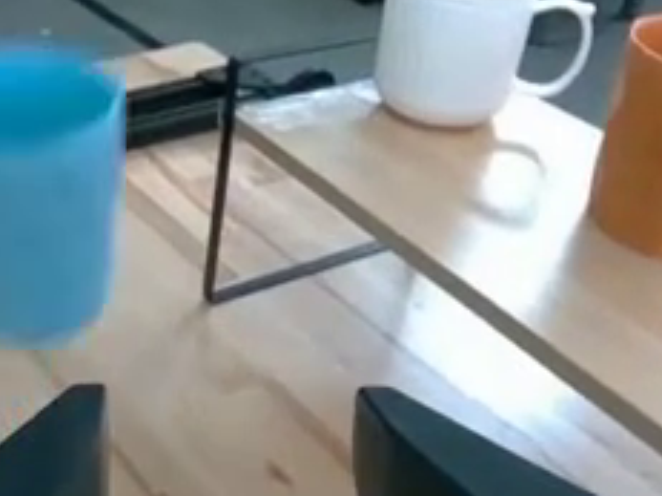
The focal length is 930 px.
Depth reading at the spot at (305, 236)? In millimetres, please. Just the number.
724
Relative to the camera, is the spot at (491, 259) nearer than the spot at (204, 147)?
yep
What's the range from the camera to the spot at (631, 291)? In millimetres, please. Just the number.
459
Check if the spot at (98, 213) is closer to camera than the spot at (55, 10).
yep
The spot at (204, 147) from the spot at (55, 10), distance? In millimetres, please. Just the number.
2774
Find the distance between the spot at (55, 445) and the camera. In millimetres, please. Just the number.
80
